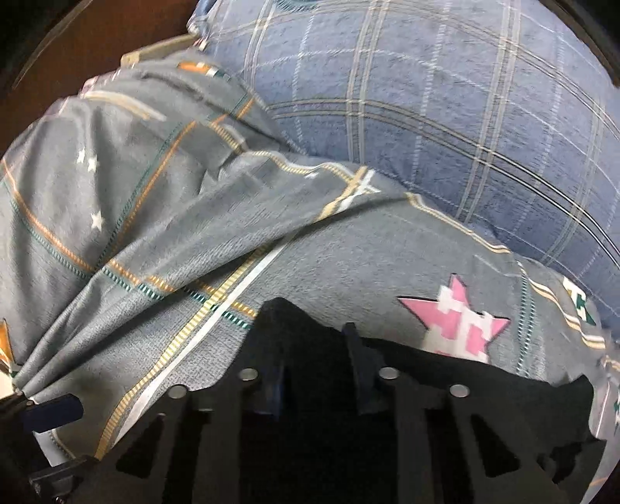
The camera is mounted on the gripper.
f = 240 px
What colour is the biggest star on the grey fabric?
The biggest star is pink and white.
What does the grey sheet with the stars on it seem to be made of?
It seems to be made of soft woven fabric.
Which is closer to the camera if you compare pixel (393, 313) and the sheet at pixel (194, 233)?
pixel (393, 313)
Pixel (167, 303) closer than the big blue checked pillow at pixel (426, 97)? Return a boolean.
true
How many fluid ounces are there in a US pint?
There are 16 US fluid ounces in a US pint.
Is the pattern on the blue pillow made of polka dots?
No, it's a check of crossing lines.
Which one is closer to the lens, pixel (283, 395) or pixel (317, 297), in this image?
pixel (283, 395)
